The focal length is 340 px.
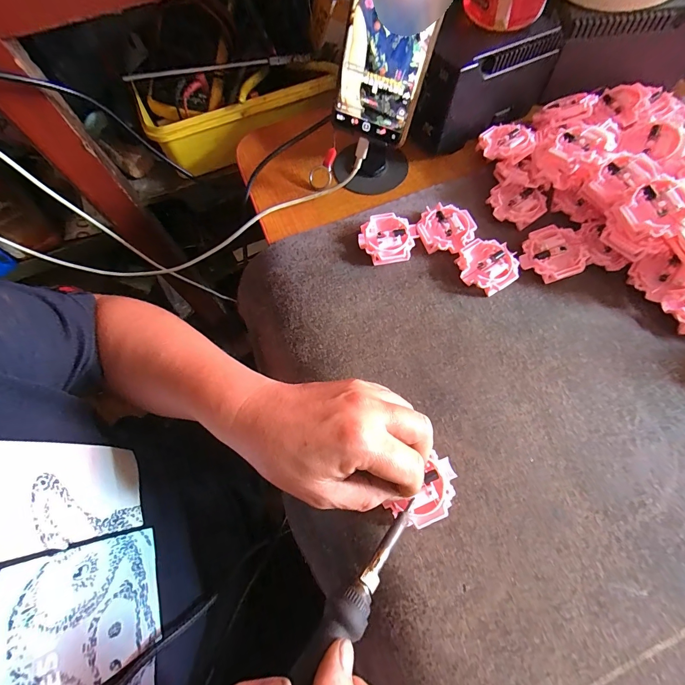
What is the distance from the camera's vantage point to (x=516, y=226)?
13.22 inches

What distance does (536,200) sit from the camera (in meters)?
0.335

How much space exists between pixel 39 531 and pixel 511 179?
45.7 centimetres

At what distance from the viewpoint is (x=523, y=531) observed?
0.241 metres

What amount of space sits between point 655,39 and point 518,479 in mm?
474

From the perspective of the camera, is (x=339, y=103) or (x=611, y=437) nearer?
(x=611, y=437)

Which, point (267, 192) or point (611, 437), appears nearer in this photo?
point (611, 437)

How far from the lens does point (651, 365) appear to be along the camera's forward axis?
0.283m

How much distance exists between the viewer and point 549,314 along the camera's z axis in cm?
30.2

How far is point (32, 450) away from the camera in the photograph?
206 millimetres

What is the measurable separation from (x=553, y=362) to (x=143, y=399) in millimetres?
346

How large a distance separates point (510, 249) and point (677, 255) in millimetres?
131

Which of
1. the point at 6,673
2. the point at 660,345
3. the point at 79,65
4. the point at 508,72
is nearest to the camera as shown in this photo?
the point at 6,673

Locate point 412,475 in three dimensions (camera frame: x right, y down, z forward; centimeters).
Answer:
(4.2, 8.0, 20.3)

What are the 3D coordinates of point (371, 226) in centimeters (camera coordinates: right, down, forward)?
(2.9, -11.4, 33.4)

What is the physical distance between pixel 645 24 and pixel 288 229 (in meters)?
0.419

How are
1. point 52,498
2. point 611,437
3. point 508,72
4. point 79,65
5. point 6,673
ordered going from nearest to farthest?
point 6,673 → point 52,498 → point 611,437 → point 508,72 → point 79,65

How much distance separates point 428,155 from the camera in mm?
380

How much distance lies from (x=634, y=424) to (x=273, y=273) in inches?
13.06

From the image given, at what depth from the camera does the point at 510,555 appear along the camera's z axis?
0.772 ft

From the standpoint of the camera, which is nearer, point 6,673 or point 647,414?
point 6,673

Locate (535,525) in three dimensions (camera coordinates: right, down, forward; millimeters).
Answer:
(137, 131, 242)

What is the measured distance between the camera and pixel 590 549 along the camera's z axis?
0.774ft
